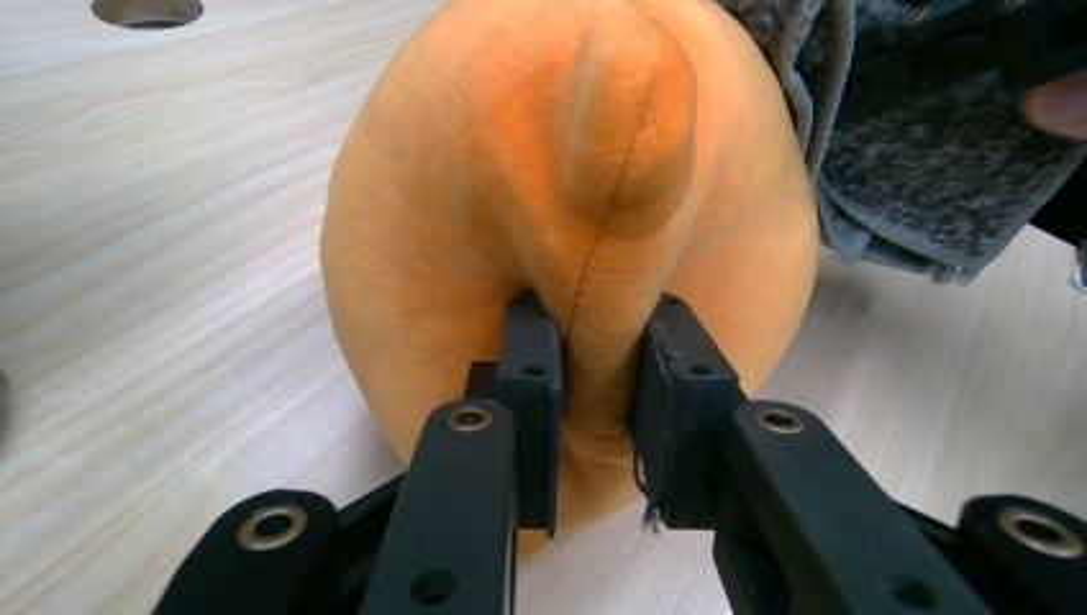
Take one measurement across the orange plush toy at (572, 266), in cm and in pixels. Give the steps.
Real size: about 10.6 cm
Edge pixels: (321, 266), (816, 266)
Apparent size = 816 - 321 = 495 px
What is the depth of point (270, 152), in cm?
23.1
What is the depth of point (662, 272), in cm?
9.0
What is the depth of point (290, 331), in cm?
17.7
